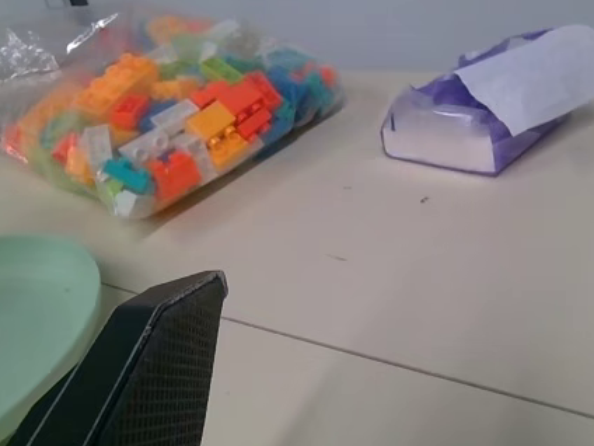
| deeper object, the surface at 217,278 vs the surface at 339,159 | the surface at 339,159 |
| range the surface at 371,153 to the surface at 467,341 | 22 centimeters |
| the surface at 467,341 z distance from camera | 24 centimeters |
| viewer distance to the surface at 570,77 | 36 centimeters |
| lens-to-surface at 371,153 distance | 43 centimeters |
